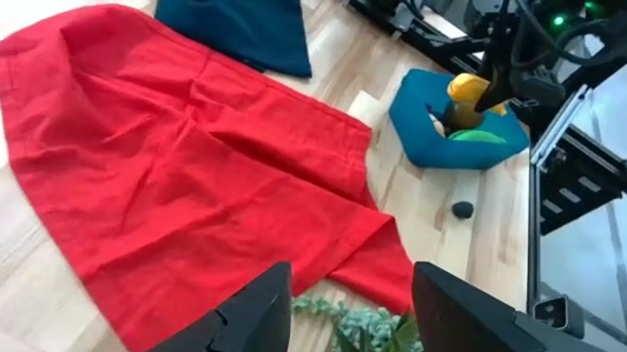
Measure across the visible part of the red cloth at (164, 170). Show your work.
True span ≈ 37.2 cm
Edges: (26, 193), (369, 138)
Span in the image = √((369 - 26)² + (193 - 138)²) = 347 px
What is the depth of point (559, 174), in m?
0.764
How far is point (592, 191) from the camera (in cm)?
76.1
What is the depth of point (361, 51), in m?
0.620
